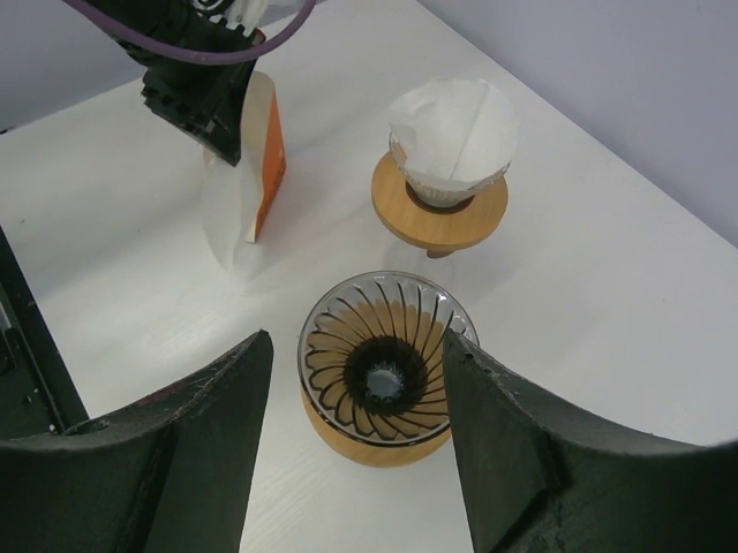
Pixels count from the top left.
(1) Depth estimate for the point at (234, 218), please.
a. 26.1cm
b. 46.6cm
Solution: b
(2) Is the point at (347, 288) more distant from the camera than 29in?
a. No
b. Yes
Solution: a
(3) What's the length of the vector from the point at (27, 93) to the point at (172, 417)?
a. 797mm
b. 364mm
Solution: a
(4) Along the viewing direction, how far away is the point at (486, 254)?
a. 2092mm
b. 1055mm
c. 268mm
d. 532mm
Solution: d
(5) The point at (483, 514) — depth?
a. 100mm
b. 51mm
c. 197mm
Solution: a
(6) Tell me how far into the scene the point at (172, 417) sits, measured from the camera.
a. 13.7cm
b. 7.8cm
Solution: b
